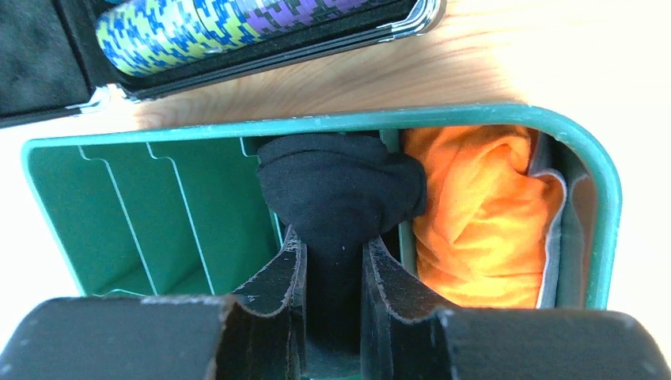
Prompt: Quick one: depth of the spot at pixel (x=111, y=302)? Use a full sentence.
Response: In camera coordinates, the spot at pixel (x=111, y=302) has a depth of 3 centimetres.

Prompt: How far into the scene is the spot at pixel (x=521, y=216), counting from the camera? Use a full sentence.
Response: The camera's distance to the spot at pixel (x=521, y=216) comes out to 11 centimetres.

Prompt: Which is at a greater distance from the camera, the spot at pixel (x=625, y=163) or the spot at pixel (x=106, y=203)? Use a full sentence.
Response: Checking the spot at pixel (x=625, y=163) against the spot at pixel (x=106, y=203), the farther from the camera turns out to be the spot at pixel (x=106, y=203).

